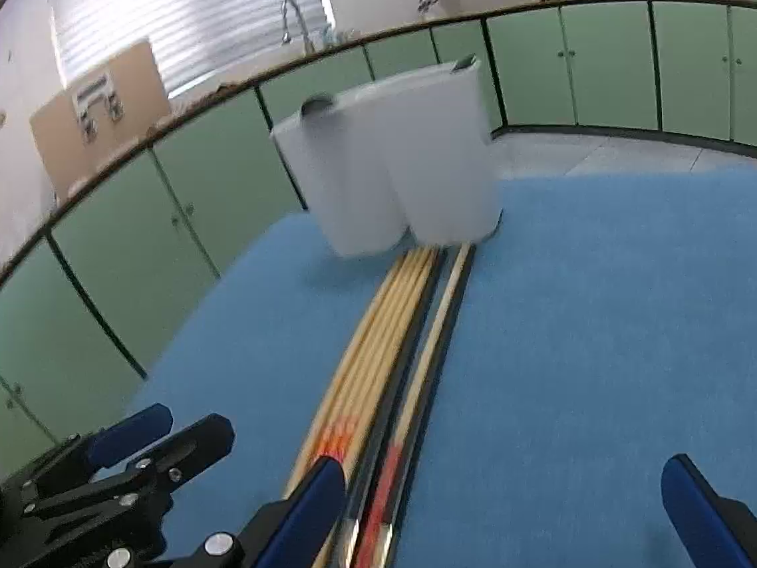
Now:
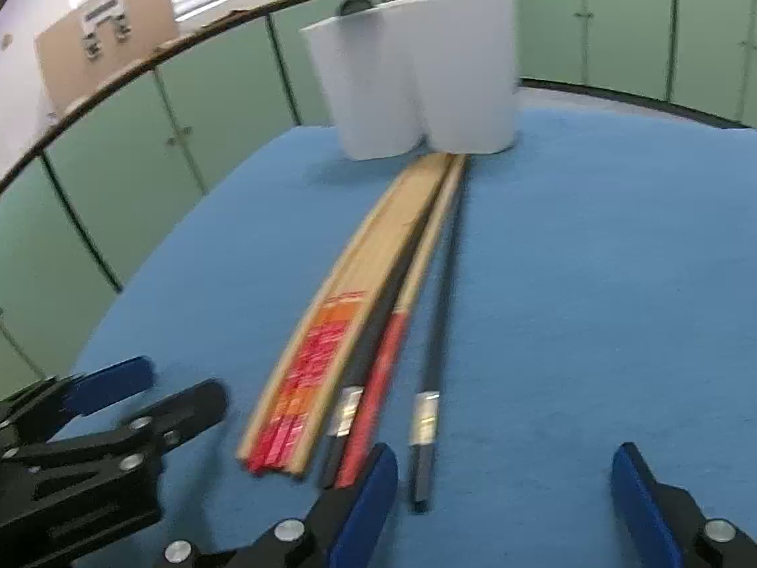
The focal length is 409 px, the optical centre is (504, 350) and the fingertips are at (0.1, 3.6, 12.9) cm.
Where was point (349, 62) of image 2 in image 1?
[321, 163]
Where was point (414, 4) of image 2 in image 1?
[376, 99]
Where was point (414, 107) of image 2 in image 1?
[394, 201]
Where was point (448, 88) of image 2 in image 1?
[423, 182]
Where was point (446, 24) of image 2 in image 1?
[410, 118]
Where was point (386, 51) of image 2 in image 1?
[355, 151]
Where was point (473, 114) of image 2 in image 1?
[454, 204]
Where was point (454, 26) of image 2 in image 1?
[419, 119]
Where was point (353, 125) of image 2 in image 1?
[335, 224]
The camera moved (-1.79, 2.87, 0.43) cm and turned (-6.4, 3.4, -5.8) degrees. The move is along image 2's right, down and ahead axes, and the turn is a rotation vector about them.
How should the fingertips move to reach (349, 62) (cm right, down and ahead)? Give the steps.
Same point in image 1: (321, 163)
Lens distortion: too large to triangulate
Depth by eye ≈ 21.2 cm
Right of the camera ≈ -10.6 cm
Down from the camera ≈ -19.6 cm
Offset = (right, down, depth) − fingertips = (-10.6, -19.6, 21.2) − (0.1, 3.6, 12.9) = (-10.7, -23.2, 8.3) cm
Would the fingertips close on that exact spot? no
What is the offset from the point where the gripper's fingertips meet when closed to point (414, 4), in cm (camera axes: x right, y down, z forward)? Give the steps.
Same point in image 1: (376, 99)
Lens distortion: too large to triangulate
Depth by eye ≈ 17.7 cm
Right of the camera ≈ -5.5 cm
Down from the camera ≈ -21.1 cm
Offset = (right, down, depth) − fingertips = (-5.5, -21.1, 17.7) − (0.1, 3.6, 12.9) = (-5.6, -24.7, 4.8) cm
Would the fingertips close on that exact spot? no
